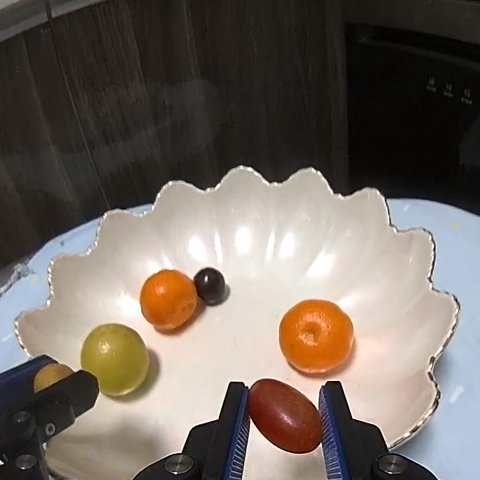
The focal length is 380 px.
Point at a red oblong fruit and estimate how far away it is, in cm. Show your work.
Location: (284, 417)
Opposite edges: (252, 384), (316, 448)
Apparent span = √((316 - 252)² + (448 - 384)²) = 91 px
True span ≈ 2.8 cm
Depth = focal length · true span / apparent span = 380 · 2.8 / 91 = 11.7 cm
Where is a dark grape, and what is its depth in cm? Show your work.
Location: (210, 286)
Opposite edges: (202, 268), (219, 304)
Apparent span = √((219 - 202)² + (304 - 268)²) = 40 px
True span ≈ 3.1 cm
Depth = focal length · true span / apparent span = 380 · 3.1 / 40 = 29.4 cm
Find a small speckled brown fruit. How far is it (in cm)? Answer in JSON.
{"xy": [49, 377], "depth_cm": 14.3}
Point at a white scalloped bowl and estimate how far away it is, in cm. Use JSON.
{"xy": [400, 261], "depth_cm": 24.6}
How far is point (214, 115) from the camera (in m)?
0.51
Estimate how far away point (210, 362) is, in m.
0.26
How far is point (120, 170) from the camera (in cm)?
48.4
